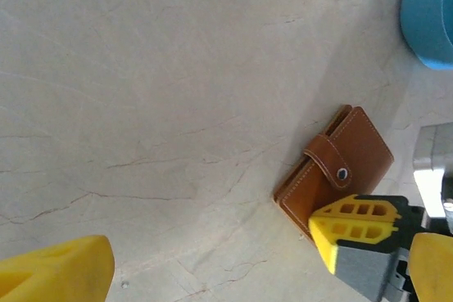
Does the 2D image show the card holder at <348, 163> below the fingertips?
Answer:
No.
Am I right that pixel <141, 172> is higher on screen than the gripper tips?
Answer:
Yes.
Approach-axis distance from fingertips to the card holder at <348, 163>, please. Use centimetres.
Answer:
Looks like 15.2 cm.
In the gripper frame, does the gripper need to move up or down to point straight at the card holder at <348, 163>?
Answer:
Move the gripper down.
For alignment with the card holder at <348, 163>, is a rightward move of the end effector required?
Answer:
yes
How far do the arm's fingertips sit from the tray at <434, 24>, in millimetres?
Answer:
It measures 264 mm.
